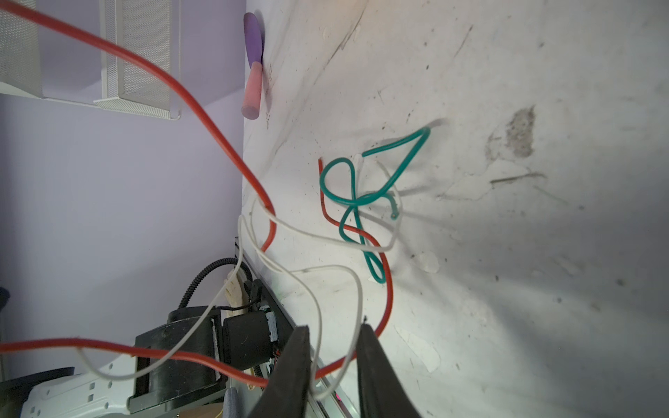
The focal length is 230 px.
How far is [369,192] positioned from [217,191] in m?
0.486

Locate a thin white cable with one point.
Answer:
(333, 266)

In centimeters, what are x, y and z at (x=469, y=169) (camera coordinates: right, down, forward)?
(6.5, -1.4, 10.9)

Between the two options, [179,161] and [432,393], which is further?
[179,161]

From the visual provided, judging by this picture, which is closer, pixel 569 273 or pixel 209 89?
pixel 569 273

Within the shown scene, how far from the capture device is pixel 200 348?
24.4cm

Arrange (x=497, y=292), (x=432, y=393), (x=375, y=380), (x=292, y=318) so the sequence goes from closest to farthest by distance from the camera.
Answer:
(x=375, y=380)
(x=497, y=292)
(x=432, y=393)
(x=292, y=318)

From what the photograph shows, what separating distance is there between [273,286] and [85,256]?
39.2 cm

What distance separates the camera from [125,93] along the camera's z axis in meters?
0.326

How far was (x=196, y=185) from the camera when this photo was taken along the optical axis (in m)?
0.529

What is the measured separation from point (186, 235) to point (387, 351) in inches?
20.69

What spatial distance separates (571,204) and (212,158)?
58.6 cm

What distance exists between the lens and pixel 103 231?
1.483 feet

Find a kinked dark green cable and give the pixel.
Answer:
(405, 163)

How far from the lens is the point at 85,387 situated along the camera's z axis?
0.881 feet

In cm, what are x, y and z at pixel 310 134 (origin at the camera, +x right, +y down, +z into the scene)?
(-2.0, -6.6, 24.3)

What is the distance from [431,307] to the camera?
0.411 feet

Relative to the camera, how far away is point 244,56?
542 millimetres

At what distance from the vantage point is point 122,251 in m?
0.472
